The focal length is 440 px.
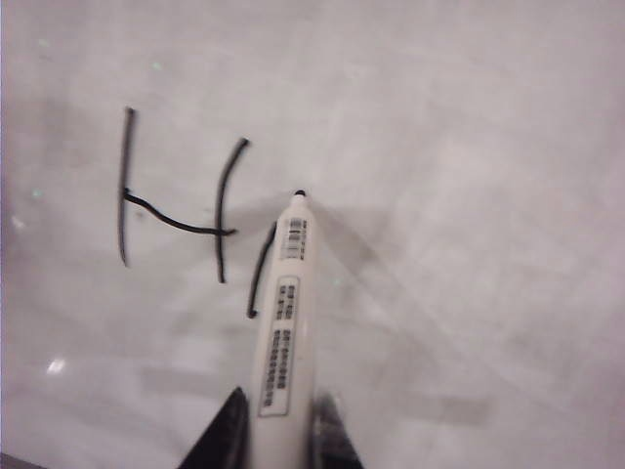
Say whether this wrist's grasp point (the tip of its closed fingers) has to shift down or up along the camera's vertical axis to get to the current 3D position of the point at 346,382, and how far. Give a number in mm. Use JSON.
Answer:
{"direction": "down", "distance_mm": 40}

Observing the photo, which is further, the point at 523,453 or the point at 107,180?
the point at 523,453

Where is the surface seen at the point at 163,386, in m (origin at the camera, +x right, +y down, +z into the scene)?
(-0.087, 0.086, 0.251)

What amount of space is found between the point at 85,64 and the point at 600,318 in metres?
0.24

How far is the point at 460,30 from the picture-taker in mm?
151

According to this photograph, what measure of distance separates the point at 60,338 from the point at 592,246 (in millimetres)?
266

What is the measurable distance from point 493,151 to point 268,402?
12.5 centimetres

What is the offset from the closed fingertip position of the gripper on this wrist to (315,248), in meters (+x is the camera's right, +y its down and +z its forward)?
(0.008, -0.032, 0.060)

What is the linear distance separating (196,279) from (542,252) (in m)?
0.15

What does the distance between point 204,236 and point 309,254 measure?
0.08 metres

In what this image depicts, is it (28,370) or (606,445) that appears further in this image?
(28,370)

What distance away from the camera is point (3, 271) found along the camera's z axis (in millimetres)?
230

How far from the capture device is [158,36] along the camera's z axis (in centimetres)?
16.6

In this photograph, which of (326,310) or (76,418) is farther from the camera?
(76,418)

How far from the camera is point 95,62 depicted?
174 mm

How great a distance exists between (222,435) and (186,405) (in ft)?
0.64

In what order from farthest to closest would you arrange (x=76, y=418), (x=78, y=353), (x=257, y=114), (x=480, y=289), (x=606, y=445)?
(x=76, y=418) → (x=78, y=353) → (x=606, y=445) → (x=480, y=289) → (x=257, y=114)

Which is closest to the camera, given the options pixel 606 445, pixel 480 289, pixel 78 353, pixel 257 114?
pixel 257 114

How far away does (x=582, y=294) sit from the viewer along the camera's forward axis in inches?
7.41

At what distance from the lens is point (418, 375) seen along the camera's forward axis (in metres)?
0.22

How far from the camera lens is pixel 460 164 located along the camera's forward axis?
17.1 centimetres

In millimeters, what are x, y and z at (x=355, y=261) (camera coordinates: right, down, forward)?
(17, 13, 197)

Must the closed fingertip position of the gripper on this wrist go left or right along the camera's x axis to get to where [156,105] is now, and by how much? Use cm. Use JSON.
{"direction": "left", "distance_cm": 5.6}

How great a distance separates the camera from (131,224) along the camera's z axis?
8.11 inches

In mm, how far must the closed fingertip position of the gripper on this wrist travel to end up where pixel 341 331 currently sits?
123

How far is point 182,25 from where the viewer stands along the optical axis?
163mm

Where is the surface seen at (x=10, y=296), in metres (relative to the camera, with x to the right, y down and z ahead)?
(-0.164, 0.034, 0.237)
